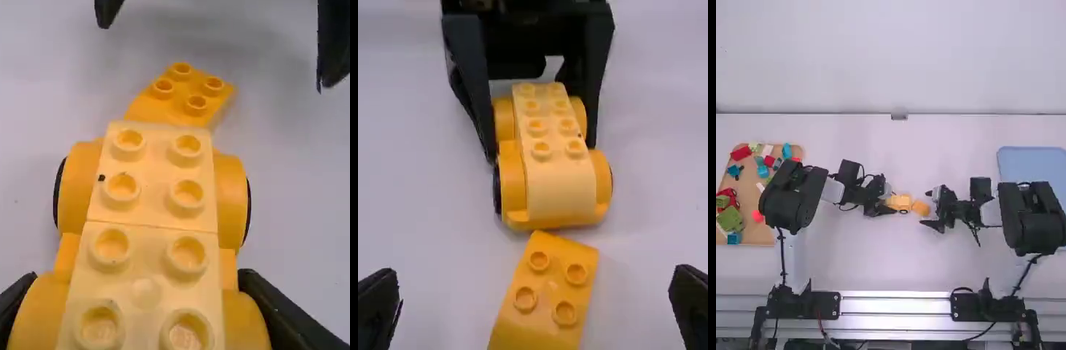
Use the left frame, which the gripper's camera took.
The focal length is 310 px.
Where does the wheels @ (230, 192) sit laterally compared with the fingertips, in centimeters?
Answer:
2.6 centimeters to the right
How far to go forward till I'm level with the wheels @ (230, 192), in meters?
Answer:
0.007 meters
